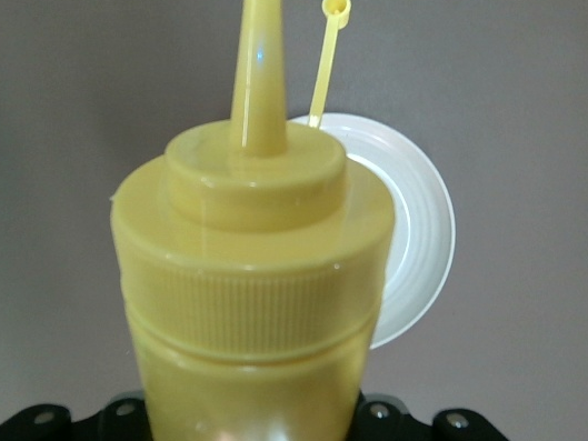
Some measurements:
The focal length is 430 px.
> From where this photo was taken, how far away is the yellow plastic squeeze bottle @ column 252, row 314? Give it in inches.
2.8 in from the camera.
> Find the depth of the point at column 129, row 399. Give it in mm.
Close to 121 mm.
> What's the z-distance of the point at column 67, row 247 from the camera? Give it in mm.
Depth: 367 mm.
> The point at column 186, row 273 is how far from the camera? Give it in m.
0.068 m or so.
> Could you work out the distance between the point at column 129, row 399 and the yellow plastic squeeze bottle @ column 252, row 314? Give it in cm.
About 7.2 cm.
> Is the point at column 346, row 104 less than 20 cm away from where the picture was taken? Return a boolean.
false
